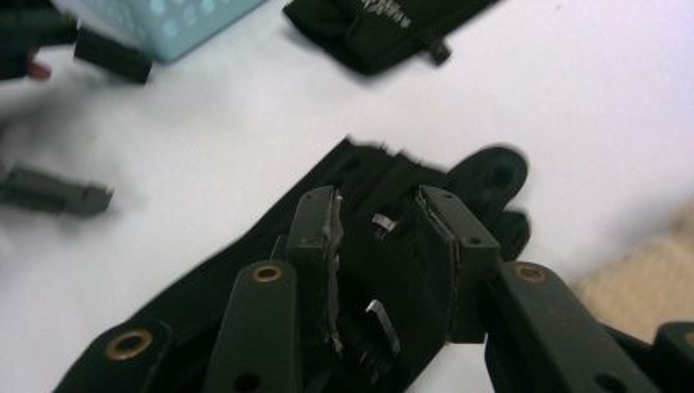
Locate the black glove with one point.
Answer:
(393, 246)

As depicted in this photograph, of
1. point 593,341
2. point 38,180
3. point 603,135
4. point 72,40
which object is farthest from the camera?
point 72,40

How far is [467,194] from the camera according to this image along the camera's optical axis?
165 millimetres

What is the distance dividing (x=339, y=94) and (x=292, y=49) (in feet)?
0.177

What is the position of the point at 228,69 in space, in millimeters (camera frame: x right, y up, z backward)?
(-77, 84, -234)

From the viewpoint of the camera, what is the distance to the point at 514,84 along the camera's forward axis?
203mm

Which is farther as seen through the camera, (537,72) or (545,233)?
(537,72)

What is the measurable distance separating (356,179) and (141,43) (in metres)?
0.183

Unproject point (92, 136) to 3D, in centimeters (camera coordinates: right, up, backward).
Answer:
(-15.5, 3.7, -21.6)

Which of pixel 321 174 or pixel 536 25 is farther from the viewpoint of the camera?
pixel 536 25

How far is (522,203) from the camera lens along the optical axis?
168mm

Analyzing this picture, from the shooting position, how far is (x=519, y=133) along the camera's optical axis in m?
0.187

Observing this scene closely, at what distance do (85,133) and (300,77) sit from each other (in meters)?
0.137

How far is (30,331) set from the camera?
0.526 ft

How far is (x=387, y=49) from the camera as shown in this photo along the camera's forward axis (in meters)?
0.211

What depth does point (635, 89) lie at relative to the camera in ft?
0.634

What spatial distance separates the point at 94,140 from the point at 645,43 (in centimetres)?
33.6

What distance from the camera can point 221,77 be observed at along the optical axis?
231 mm
